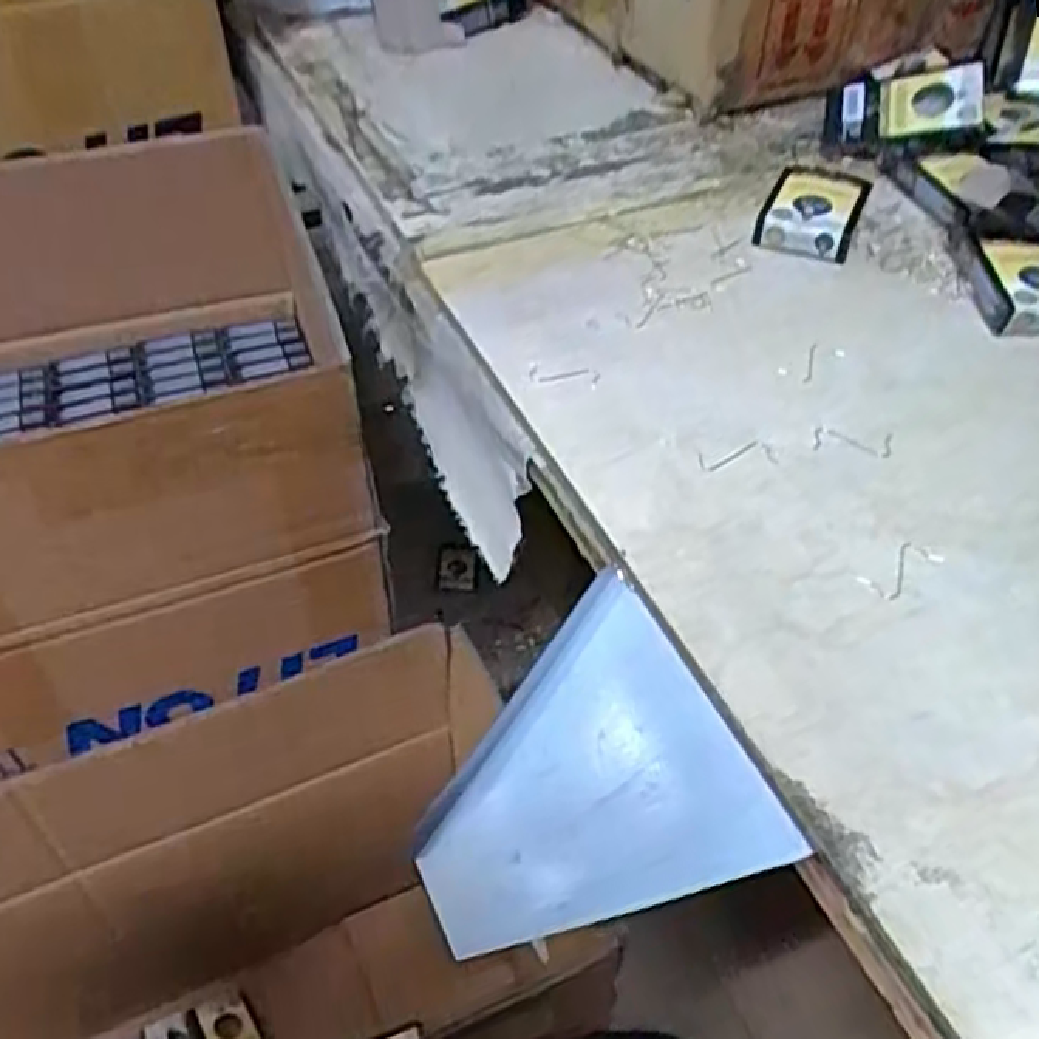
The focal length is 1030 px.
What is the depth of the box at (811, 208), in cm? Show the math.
Edge pixels: (764, 202), (855, 227)
Actual span: about 5.6 cm
Span in pixels = sqrt((855 - 764)^2 + (227 - 202)^2) = 94 px
Depth = focal length * actual span / span in pixels = 1030 * 5.6 / 94 = 61.4 cm
